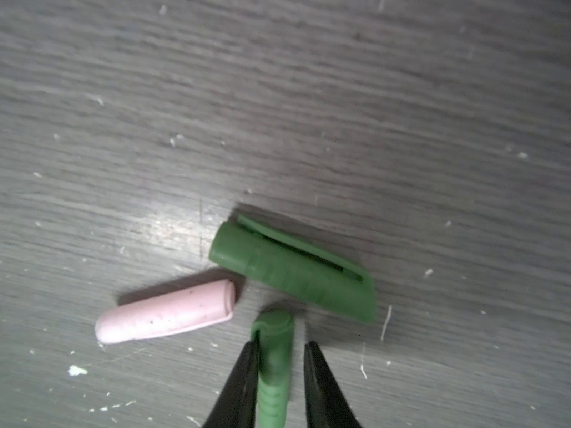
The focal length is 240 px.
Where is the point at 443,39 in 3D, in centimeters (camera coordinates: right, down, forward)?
(3.9, -4.1, 6.1)

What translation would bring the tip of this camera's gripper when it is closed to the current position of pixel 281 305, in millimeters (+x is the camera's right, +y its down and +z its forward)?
(1, -17, 1)

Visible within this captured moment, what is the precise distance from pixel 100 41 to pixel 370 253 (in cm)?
10.2

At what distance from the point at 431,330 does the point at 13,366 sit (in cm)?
20.8

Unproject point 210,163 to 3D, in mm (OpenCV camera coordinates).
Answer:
(-24, -15, 77)

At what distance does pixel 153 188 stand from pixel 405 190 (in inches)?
3.25

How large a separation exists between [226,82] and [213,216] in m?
0.040

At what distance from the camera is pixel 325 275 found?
3.09 inches

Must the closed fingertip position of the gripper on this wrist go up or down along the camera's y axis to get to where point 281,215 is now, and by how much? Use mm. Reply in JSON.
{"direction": "up", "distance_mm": 51}

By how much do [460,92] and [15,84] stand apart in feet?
0.430

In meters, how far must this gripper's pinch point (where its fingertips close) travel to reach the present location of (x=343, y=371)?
0.032

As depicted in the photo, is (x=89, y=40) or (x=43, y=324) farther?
(x=43, y=324)

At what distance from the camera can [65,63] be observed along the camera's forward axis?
0.071m

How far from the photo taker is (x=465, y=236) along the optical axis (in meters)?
0.078

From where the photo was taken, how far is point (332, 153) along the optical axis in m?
0.073

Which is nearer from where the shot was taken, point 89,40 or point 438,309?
point 89,40

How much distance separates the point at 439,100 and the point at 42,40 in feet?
0.371

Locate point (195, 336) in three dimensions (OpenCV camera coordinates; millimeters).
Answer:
(-40, 51, 105)

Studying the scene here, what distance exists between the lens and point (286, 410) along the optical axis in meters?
0.106

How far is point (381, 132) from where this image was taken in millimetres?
70

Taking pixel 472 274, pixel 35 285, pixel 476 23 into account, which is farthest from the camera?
pixel 35 285

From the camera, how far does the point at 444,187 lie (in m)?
0.073

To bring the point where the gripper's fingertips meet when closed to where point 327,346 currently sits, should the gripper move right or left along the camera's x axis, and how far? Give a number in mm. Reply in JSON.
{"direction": "right", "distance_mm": 20}

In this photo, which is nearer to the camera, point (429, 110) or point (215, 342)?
point (429, 110)

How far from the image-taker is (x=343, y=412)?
0.060m

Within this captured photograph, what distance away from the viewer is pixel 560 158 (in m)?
0.068

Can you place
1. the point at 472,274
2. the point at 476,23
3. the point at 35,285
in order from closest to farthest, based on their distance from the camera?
1. the point at 476,23
2. the point at 472,274
3. the point at 35,285
